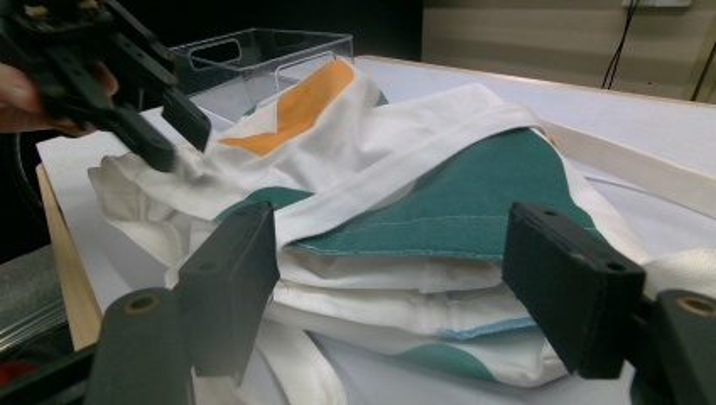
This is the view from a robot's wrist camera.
Operator: How far off is the bin at (254, 51) from whoever took this picture? [centimeters]
Robot: 69 cm
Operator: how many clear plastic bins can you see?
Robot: there's one clear plastic bin.
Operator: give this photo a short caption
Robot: grippers handling a patterned cloth bag
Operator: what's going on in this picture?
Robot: black grippers are reaching toward a crumpled white cloth bag with green and orange patches, lying on a white table with a clear plastic bin behind it.
Operator: What's the distance from my viewpoint to pixel (678, 51)? [centimeters]
Robot: 115 cm
